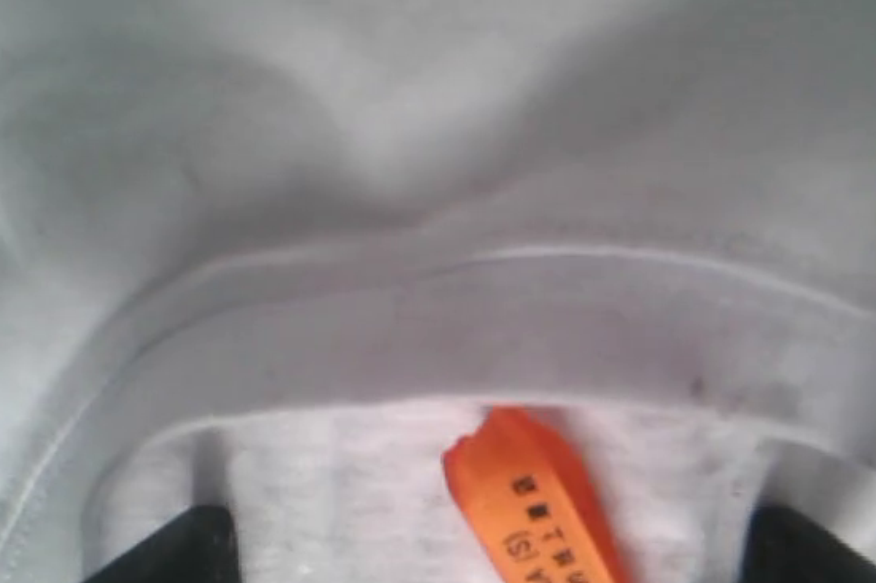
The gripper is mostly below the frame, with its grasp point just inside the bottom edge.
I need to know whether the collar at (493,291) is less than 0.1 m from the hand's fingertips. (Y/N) Y
